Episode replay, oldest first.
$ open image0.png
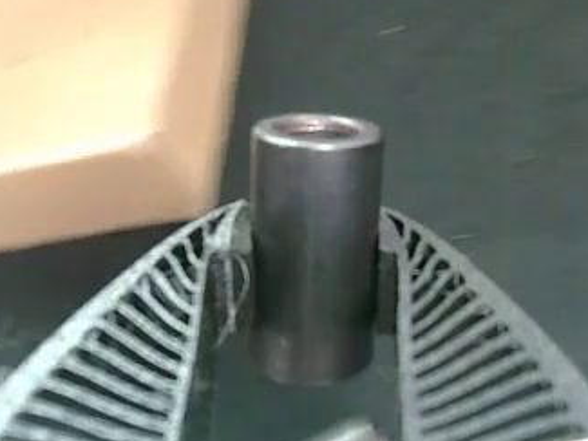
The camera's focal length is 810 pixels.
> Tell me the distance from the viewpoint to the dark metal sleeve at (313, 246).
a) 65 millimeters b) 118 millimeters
b)
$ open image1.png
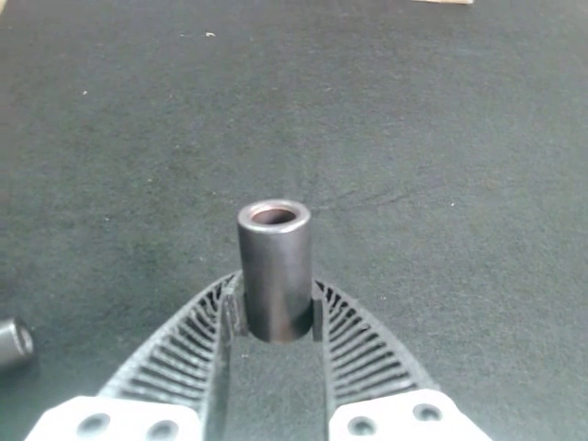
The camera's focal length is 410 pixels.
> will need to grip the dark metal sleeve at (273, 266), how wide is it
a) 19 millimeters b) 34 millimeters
a)
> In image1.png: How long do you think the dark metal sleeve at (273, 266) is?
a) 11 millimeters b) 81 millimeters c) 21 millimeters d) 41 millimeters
d)
